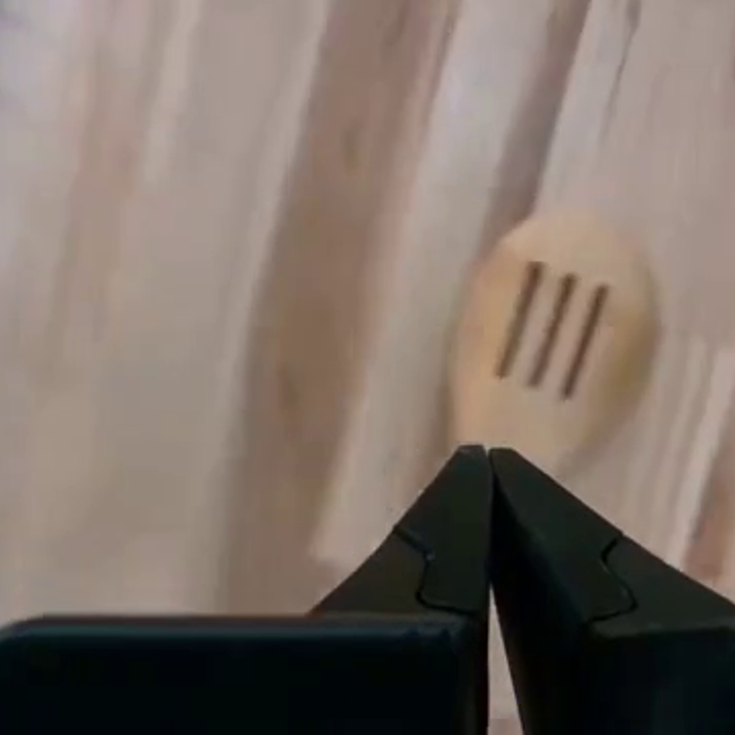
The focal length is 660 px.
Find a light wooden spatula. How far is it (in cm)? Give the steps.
Pixel: (556, 337)
Endpoints: (465, 310), (648, 369)
Size in the image = √((648 − 465)² + (369 − 310)²) = 192 px
True size ≈ 7.0 cm
Distance from the camera = focal length × true size / size in the image = 660 × 7.0 / 192 = 24.1 cm
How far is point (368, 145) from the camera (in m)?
0.23
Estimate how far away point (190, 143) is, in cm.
23.0
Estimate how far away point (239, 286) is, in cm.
23.2
